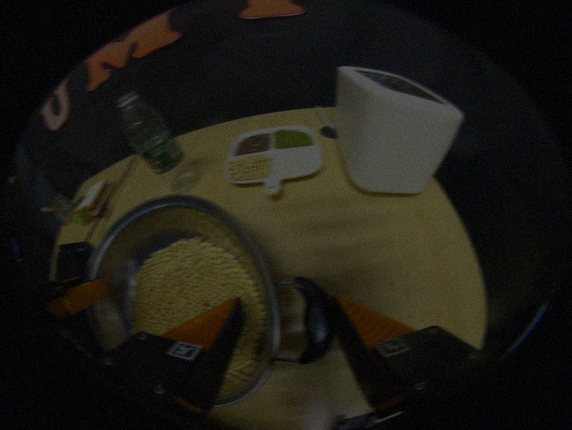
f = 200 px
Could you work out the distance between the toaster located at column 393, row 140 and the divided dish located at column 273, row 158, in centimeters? About 18.6 cm.
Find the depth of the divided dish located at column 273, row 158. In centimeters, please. About 29.4 cm.
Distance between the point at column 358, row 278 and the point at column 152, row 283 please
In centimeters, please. About 26.7 cm.
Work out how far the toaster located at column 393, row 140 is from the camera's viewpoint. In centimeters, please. About 16.1 cm.
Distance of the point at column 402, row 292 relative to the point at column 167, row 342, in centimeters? About 21.5 cm.
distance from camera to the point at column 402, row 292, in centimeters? About 16.5 cm.
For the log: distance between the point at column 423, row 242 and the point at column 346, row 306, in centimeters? About 15.3 cm.
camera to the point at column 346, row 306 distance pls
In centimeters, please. About 12.1 cm.
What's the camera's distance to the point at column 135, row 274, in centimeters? About 20.9 cm.
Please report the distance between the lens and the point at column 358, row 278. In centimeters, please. About 18.6 cm.
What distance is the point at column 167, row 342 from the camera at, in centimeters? About 6.0 cm.
